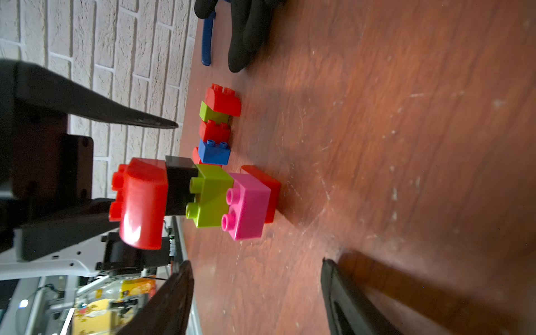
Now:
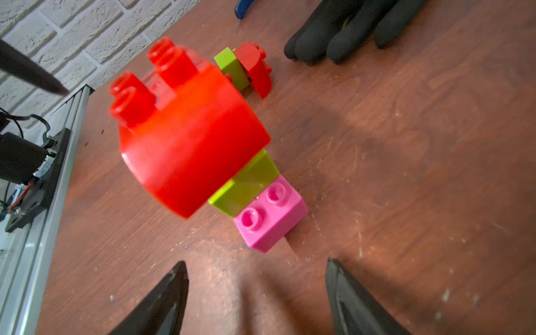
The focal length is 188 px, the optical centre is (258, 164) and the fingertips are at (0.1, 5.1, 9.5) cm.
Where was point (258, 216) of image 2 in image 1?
[229, 218]
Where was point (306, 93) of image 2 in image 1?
[258, 88]
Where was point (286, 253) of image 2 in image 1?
[287, 227]
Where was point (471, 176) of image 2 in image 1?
[381, 61]
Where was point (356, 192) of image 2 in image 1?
[310, 146]
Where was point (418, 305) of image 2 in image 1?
[378, 215]
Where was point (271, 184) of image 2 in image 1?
[227, 191]
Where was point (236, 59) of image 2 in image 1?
[207, 106]
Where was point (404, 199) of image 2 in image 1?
[340, 126]
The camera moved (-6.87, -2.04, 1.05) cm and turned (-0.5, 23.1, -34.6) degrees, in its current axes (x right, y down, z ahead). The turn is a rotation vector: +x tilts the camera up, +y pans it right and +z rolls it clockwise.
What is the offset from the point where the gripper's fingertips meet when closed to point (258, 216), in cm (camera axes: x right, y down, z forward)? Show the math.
In image 1: (229, 218)
Lens distortion: small
Corrected for the turn = (229, 218) rotated by (0.5, -23.1, 34.6) degrees = (114, 170)
Parallax in x = 114 - 258 = -144 px
Pixels from centre = 114 - 258 = -144 px
Depth = (focal length * move right - pixels from centre * move ahead) / parallax = (188 * (-6.87) - (-144) * 1.05) / (-144) = (-1291.56 - (-151.2)) / (-144) = -1140.36 / (-144) = 7.9 cm
Right of the camera = (x - centre x) * depth / focal length = (258 - 258) * 7.9 / 188 = 0.0 cm
Down from the camera = (y - centre y) * depth / focal length = (216 - 164) * 7.9 / 188 = 2.2 cm
Offset = (right, down, depth) - fingertips = (0.0, 2.2, 7.9) - (0.1, 5.1, 9.5) = (-0.1, -2.9, -1.6) cm
Is that point where the fingertips would close? no
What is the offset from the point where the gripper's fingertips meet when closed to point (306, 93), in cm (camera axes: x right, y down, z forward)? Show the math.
In image 1: (258, 88)
Lens distortion: small
Corrected for the turn = (258, 88) rotated by (0.5, -23.1, 34.6) degrees = (230, 75)
Parallax in x = 230 - 306 = -76 px
Pixels from centre = 230 - 258 = -28 px
Depth = (focal length * move right - pixels from centre * move ahead) / parallax = (188 * (-6.87) - (-28) * 1.05) / (-76) = (-1291.56 - (-29.4)) / (-76) = -1262.16 / (-76) = 16.6 cm
Right of the camera: about 4.2 cm
Down from the camera: about -5.9 cm
Offset = (right, down, depth) - fingertips = (4.2, -5.9, 16.6) - (0.1, 5.1, 9.5) = (4.1, -11.0, 7.1) cm
Is that point where the fingertips would close? no
